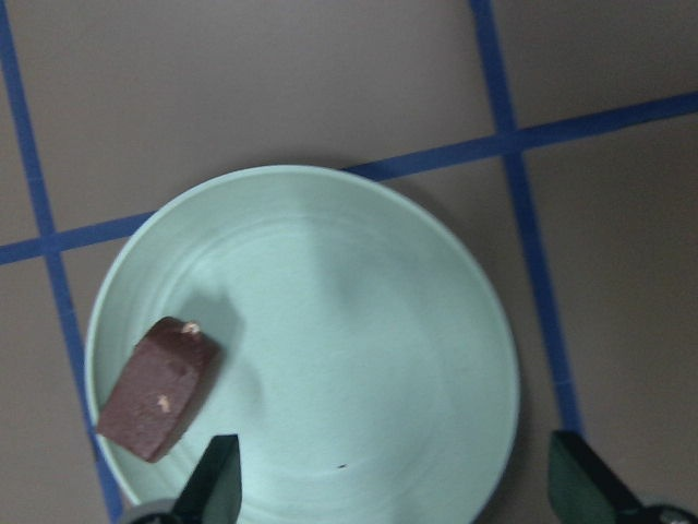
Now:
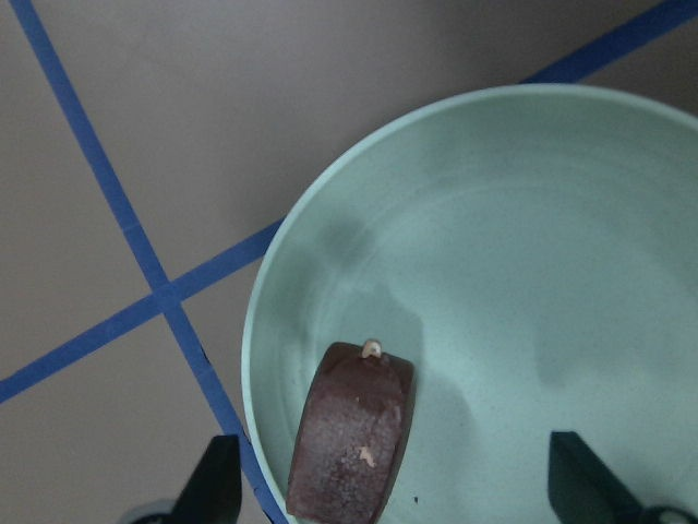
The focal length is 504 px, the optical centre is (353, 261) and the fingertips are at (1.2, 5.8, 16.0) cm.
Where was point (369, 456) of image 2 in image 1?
[165, 404]
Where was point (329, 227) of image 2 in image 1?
[189, 229]
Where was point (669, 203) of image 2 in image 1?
[432, 281]
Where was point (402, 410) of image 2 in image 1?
[198, 377]
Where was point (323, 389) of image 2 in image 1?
[144, 347]
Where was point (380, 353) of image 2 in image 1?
[196, 332]
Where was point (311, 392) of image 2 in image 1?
[135, 348]
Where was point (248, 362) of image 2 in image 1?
[98, 314]
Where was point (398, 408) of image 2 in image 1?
[196, 375]
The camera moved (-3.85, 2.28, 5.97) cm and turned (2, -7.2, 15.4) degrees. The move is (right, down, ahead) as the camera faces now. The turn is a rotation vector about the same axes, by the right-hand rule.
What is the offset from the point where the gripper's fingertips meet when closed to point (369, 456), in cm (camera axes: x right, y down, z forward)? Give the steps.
Match in image 1: (165, 404)
Lens distortion: small
Without the rotation = (165, 404) rotated by (-2, 7.2, -15.4) degrees = (277, 454)
Shift in x = 277 − 369 = -92 px
Pixels from centre = 277 − 353 = -76 px
Depth = (focal length × move right − pixels from centre × move ahead) ÷ shift = (504 × (-3.85) − (-76) × 5.97) ÷ (-92) = (-1940.4 − (-453.72)) ÷ (-92) = -1486.68 ÷ (-92) = 16.2 cm
Right of the camera = (x − centre x) × depth ÷ focal length = (369 − 353) × 16.2 ÷ 504 = 0.5 cm
Down from the camera = (y − centre y) × depth ÷ focal length = (456 − 261) × 16.2 ÷ 504 = 6.3 cm
Offset = (right, down, depth) − fingertips = (0.5, 6.3, 16.2) − (1.2, 5.8, 16.0) = (-0.7, 0.5, 0.2) cm
If I closed now, would that point be between the fingertips? yes
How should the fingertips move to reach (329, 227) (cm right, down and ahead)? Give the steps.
Match in image 1: (189, 229)
Lens distortion: small
Without the rotation = (189, 229) rotated by (-2, 7.2, -15.4) degrees = (256, 282)
Shift in x = 256 − 329 = -73 px
Pixels from centre = 256 − 353 = -97 px
Depth = (focal length × move right − pixels from centre × move ahead) ÷ shift = (504 × (-3.85) − (-97) × 5.97) ÷ (-73) = (-1940.4 − (-579.09)) ÷ (-73) = -1361.31 ÷ (-73) = 18.6 cm
Right of the camera = (x − centre x) × depth ÷ focal length = (329 − 353) × 18.6 ÷ 504 = -0.9 cm
Down from the camera = (y − centre y) × depth ÷ focal length = (227 − 261) × 18.6 ÷ 504 = -1.3 cm
Offset = (right, down, depth) − fingertips = (-0.9, -1.3, 18.6) − (1.2, 5.8, 16.0) = (-2.1, -7.1, 2.6) cm
If I closed now, would that point be between the fingertips? no
